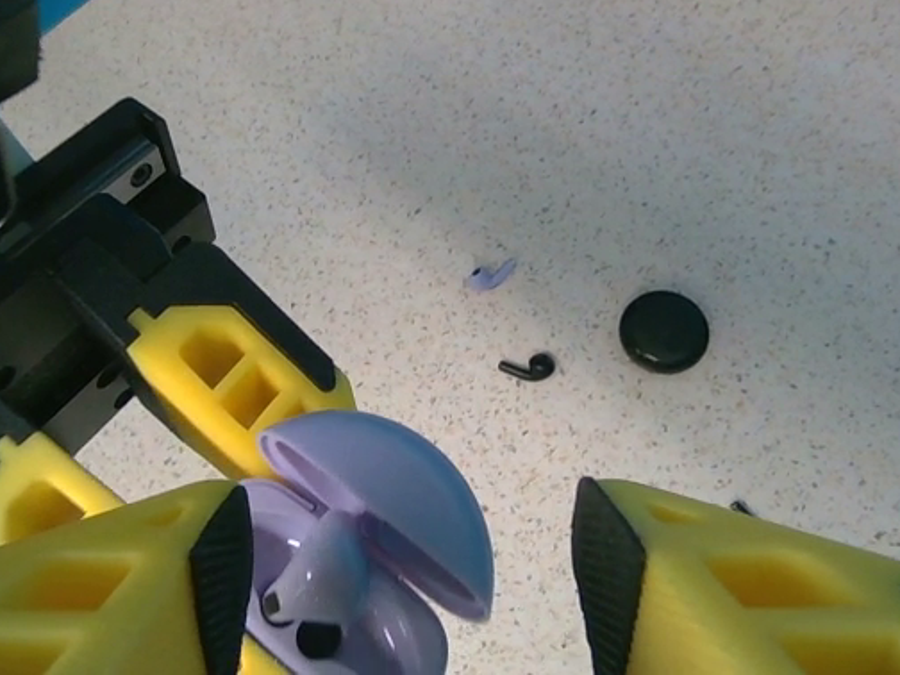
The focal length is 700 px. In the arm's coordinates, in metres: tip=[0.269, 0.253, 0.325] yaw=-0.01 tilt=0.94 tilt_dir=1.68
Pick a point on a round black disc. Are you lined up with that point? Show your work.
Round black disc: at (665, 331)
Spot straight below the gripper: (429, 527)
Error right in the picture ≈ 0.099 m
Error up in the picture ≈ 0.129 m
Picture right, in the arm's axes = (cos(yaw), sin(yaw)) = (cos(-0.01), sin(-0.01)) = (1.000, -0.010)
Picture up, in the arm's axes = (-sin(yaw), cos(yaw)) = (0.010, 1.000)
Move = error right × picture right + error up × picture up = 0.099 × (1.000, -0.010) + 0.129 × (0.010, 1.000) = (0.100, 0.128) m
Target = tip + move = (0.269, 0.253) + (0.100, 0.128) = (0.369, 0.381) m
Distance to move = √(0.100² + 0.128²) = 0.162 m
Lined up (within 0.02 m)? 0.162 ≥ 0.02, so no
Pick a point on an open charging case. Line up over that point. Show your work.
Open charging case: at (381, 506)
Spot straight below the gripper: (429, 527)
Error right in the picture ≈ -0.007 m
Error up in the picture ≈ 0.003 m
Picture right, in the arm's axes = (cos(yaw), sin(yaw)) = (cos(-0.01), sin(-0.01)) = (1.000, -0.010)
Picture up, in the arm's axes = (-sin(yaw), cos(yaw)) = (0.010, 1.000)
Move = error right × picture right + error up × picture up = -0.007 × (1.000, -0.010) + 0.003 × (0.010, 1.000) = (-0.007, 0.003) m
Target = tip + move = (0.269, 0.253) + (-0.007, 0.003) = (0.262, 0.256) m
Distance to move = √((-0.007)² + 0.003²) = 0.008 m
Lined up before moving (within 0.02 m)? 0.008 < 0.02, so yes
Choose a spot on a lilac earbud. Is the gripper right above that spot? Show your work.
Lilac earbud: at (490, 272)
Spot straight below the gripper: (429, 527)
Error right in the picture ≈ 0.002 m
Error up in the picture ≈ 0.184 m
Picture right, in the arm's axes = (cos(yaw), sin(yaw)) = (cos(-0.01), sin(-0.01)) = (1.000, -0.010)
Picture up, in the arm's axes = (-sin(yaw), cos(yaw)) = (0.010, 1.000)
Move = error right × picture right + error up × picture up = 0.002 × (1.000, -0.010) + 0.184 × (0.010, 1.000) = (0.004, 0.184) m
Target = tip + move = (0.269, 0.253) + (0.004, 0.184) = (0.273, 0.437) m
Distance to move = √(0.004² + 0.184²) = 0.184 m
Lined up (within 0.02 m)? 0.184 ≥ 0.02, so no
